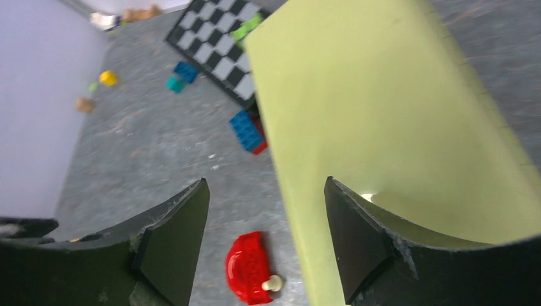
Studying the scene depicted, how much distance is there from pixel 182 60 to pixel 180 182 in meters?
0.28

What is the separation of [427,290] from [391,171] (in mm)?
126

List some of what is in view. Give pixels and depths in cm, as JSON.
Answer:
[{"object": "small cream peg", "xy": [273, 282], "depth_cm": 37.5}]

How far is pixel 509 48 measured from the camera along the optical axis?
12.76 inches

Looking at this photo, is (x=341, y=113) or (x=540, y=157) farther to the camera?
(x=540, y=157)

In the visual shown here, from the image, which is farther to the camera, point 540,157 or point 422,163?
point 540,157

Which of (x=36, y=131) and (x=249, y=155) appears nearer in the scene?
(x=249, y=155)

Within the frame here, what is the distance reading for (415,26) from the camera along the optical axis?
0.18 m

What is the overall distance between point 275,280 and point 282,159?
0.23m

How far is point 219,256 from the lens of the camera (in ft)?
1.46

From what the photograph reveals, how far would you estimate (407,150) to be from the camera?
17.0cm

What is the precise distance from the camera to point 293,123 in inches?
9.01

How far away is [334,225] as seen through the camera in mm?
126

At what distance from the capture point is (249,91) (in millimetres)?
450

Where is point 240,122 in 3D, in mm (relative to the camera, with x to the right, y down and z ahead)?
(-45, -51, 443)

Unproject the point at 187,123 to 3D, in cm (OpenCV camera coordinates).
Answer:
(-16.5, -6.1, 55.8)

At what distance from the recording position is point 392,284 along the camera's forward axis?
0.07 m

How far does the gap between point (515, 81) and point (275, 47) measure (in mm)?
282
